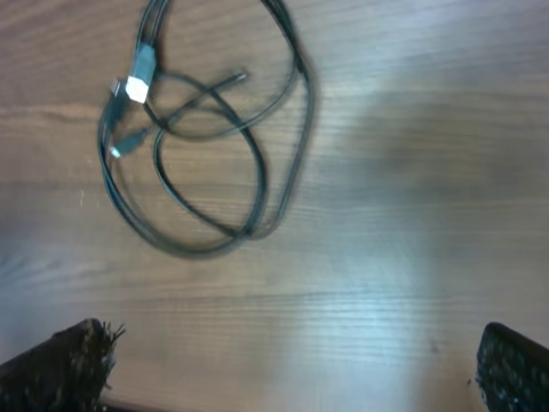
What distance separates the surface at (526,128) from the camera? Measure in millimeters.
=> 227 millimeters
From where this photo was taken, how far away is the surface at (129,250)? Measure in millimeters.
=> 382 millimeters
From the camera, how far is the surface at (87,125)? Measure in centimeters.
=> 35 centimeters
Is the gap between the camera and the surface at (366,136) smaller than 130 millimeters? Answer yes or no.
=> no
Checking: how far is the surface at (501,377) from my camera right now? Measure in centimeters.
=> 8 centimeters
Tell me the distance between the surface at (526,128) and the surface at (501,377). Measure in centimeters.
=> 20 centimeters
